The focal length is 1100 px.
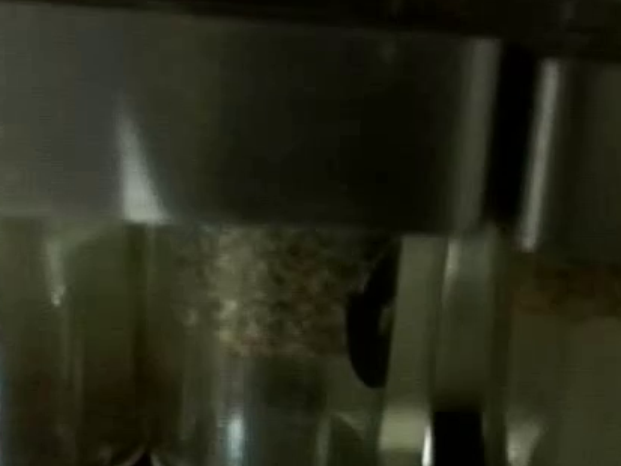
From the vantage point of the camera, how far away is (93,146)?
13.3 centimetres

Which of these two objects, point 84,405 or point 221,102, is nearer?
point 221,102

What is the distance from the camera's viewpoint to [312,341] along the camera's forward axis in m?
0.19

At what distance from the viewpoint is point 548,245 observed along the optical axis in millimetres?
140

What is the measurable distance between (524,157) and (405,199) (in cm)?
1.6

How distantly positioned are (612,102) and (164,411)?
0.332 feet

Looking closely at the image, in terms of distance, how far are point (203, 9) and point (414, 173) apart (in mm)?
31

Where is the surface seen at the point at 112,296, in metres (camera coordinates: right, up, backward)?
(-0.034, -0.011, -0.195)

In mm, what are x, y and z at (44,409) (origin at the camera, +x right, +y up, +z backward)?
(-45, -31, -192)

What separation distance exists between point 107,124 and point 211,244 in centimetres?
5.3

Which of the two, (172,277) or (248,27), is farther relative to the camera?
(172,277)

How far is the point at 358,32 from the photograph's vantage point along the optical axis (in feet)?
0.43

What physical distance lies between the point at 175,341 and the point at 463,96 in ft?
0.26

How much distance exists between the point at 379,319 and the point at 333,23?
0.233 feet

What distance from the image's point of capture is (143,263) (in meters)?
0.20

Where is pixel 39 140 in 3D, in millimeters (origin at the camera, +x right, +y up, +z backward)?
(-31, 10, -133)

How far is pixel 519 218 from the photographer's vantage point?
141 millimetres

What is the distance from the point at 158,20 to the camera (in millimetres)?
130

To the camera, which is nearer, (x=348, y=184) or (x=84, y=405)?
(x=348, y=184)

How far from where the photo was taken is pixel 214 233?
0.18 metres

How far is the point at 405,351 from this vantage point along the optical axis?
0.23 meters
